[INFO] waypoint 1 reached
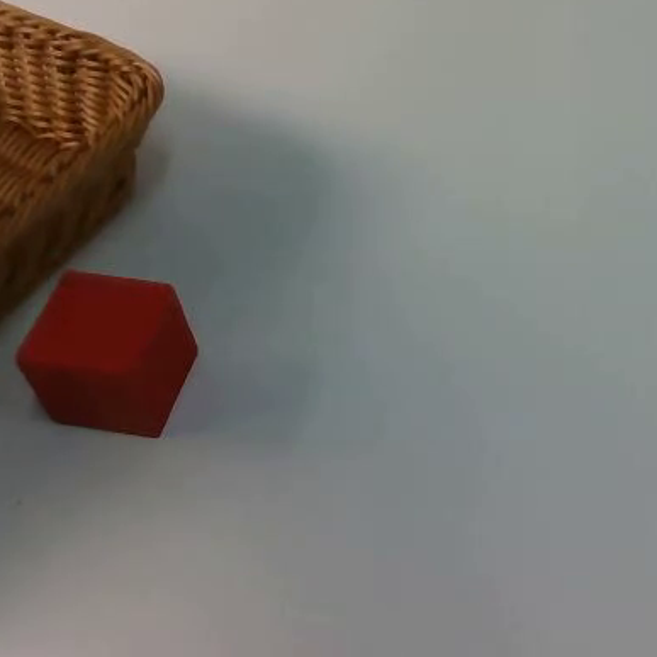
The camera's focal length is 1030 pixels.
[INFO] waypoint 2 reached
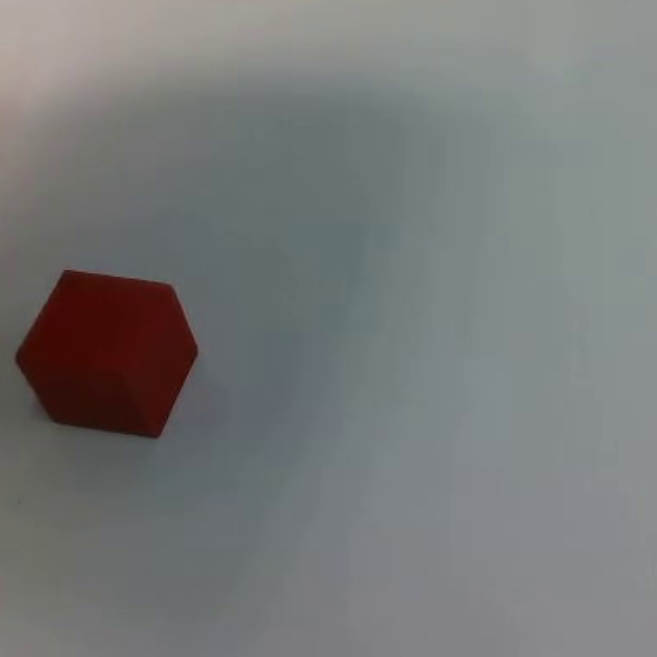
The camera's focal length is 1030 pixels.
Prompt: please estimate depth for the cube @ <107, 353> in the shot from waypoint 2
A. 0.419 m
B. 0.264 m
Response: A

